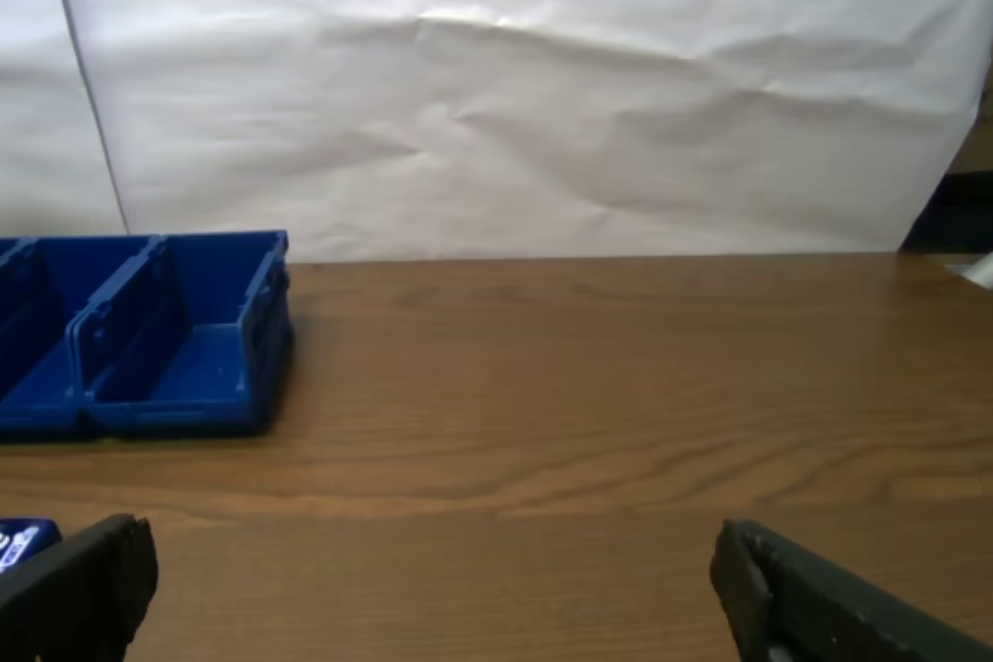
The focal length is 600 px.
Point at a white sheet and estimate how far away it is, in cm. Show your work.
Pixel: (519, 127)
Endpoints: (111, 130), (968, 130)
Apparent size = 968 - 111 = 857 px
Physical size ≈ 79.3 cm
Depth = focal length · physical size / apparent size = 600 · 79.3 / 857 = 55.5 cm
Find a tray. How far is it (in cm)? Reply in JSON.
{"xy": [205, 341], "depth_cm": 47.5}
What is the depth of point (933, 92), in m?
0.552
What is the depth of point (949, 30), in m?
0.527
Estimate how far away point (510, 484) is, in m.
0.343
